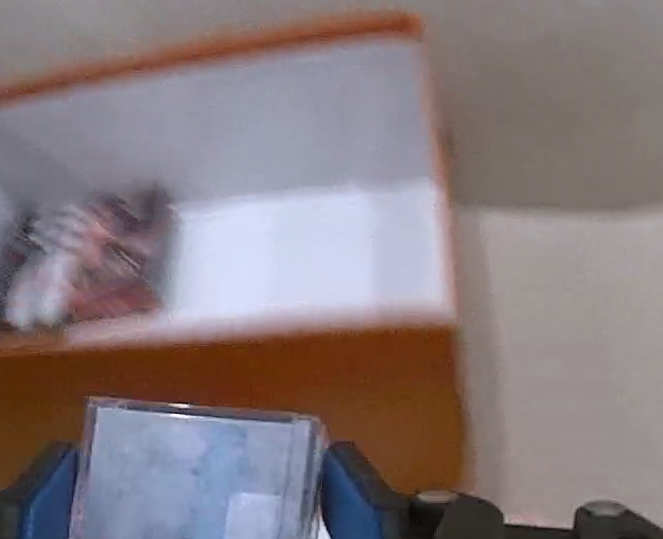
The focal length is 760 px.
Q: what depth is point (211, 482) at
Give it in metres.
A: 0.124 metres
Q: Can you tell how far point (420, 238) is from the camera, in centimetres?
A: 46.2 centimetres
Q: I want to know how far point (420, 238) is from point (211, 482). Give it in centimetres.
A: 35.0 centimetres
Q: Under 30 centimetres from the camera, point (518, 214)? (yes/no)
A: no
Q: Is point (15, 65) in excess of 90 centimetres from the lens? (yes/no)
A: no
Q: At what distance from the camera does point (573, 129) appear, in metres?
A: 0.450 metres
